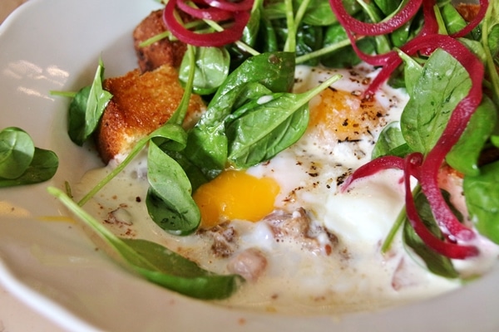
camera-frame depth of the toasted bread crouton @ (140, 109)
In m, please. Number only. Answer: 0.319
